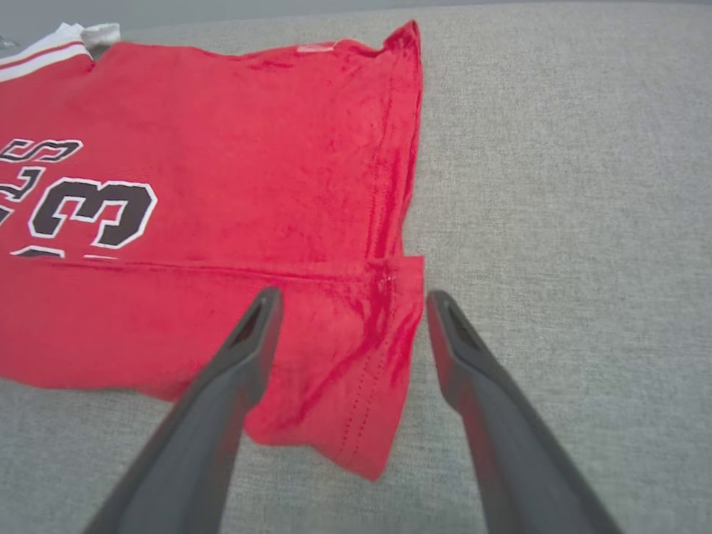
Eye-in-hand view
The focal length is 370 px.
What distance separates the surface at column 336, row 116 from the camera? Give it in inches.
8.8 inches.
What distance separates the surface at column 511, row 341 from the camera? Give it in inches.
6.2 inches.
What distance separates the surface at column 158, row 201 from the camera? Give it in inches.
8.0 inches.
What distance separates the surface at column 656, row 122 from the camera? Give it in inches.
8.1 inches.
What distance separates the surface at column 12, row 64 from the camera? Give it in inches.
10.9 inches.
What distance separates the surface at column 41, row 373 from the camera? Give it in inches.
6.4 inches.
